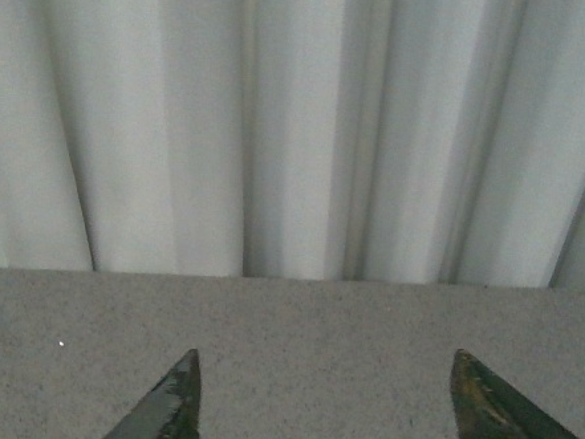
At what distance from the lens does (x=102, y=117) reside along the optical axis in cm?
52.2

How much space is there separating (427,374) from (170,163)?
0.324 metres

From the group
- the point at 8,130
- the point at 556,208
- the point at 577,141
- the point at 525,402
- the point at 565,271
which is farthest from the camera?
the point at 565,271

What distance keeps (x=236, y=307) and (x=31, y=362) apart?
20.7 centimetres

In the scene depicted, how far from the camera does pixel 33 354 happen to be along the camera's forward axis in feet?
1.596

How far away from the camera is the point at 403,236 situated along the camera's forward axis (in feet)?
2.030

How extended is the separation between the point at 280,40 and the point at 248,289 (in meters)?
0.264

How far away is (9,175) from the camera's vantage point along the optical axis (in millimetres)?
526

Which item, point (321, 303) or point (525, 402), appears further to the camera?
point (321, 303)

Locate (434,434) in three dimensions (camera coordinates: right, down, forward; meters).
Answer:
(0.117, 0.178, 0.431)

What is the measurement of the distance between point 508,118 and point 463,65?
10.7cm

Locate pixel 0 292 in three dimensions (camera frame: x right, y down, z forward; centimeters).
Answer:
(-32.0, 8.0, 56.1)

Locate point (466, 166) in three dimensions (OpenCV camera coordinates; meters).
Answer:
(0.186, -0.056, 0.576)

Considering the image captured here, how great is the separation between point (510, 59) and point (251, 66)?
26.3 centimetres

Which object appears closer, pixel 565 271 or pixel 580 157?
pixel 580 157

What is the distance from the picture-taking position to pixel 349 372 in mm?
489

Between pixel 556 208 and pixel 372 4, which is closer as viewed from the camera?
pixel 372 4

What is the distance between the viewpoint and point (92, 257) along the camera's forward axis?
61.4 cm

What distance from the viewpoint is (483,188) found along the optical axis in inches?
24.56

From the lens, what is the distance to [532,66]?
0.541 m

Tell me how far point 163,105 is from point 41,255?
0.780 feet

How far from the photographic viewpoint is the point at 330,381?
477mm

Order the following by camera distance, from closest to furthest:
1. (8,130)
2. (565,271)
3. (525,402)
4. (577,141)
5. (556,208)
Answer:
(525,402) < (8,130) < (577,141) < (556,208) < (565,271)
